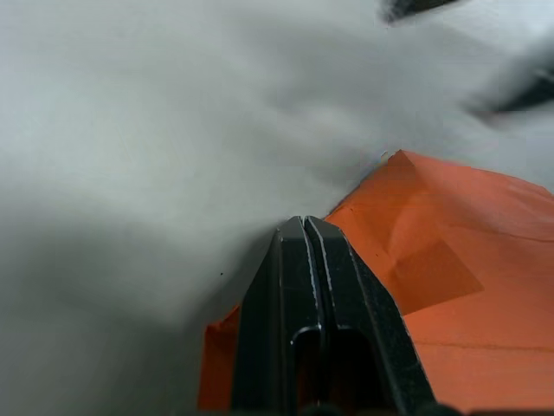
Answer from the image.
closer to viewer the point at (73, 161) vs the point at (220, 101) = point at (73, 161)
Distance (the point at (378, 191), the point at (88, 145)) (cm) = 9.2
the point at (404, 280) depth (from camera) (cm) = 9.6
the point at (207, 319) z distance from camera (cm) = 8.4
